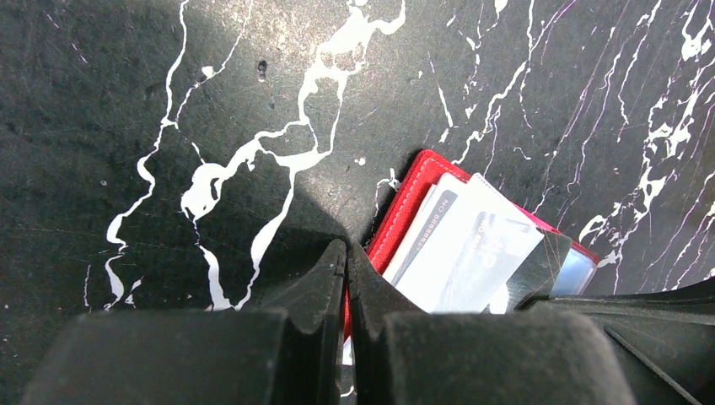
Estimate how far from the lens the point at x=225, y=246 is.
131mm
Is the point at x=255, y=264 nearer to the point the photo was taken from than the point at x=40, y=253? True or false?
false
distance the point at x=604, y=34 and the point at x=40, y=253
237mm
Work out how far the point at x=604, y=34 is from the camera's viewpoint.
165mm
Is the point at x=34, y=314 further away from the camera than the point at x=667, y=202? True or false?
false
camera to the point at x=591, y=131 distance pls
185mm
